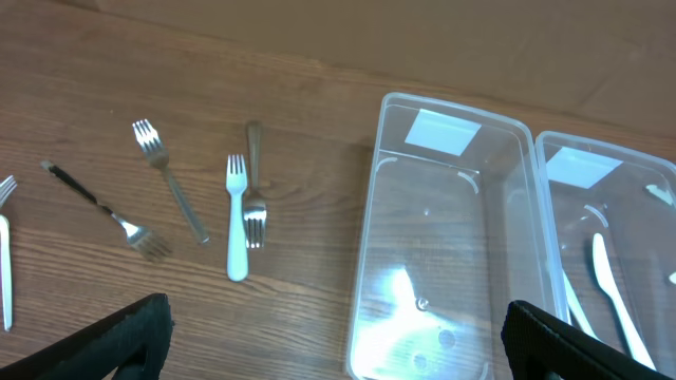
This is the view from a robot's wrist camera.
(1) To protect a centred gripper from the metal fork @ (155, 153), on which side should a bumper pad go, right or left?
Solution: left
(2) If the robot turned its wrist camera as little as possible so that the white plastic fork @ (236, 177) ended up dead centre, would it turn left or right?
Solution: left
